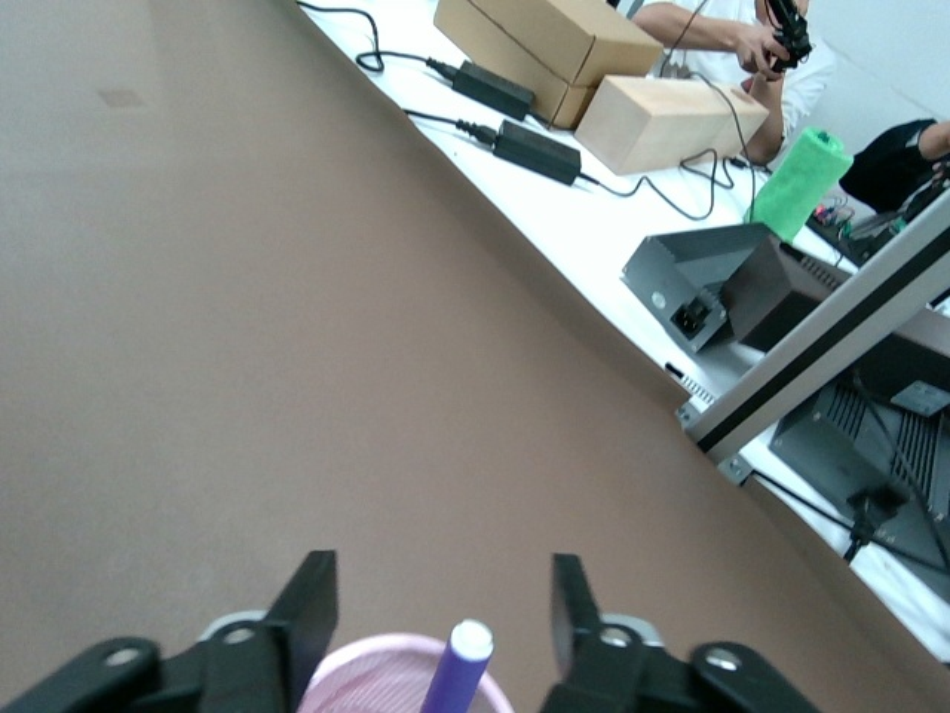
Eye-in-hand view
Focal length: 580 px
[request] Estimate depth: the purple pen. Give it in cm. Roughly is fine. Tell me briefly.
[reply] About 15 cm from the camera.
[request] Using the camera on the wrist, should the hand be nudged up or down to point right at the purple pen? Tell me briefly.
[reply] Down, toward the purple pen.
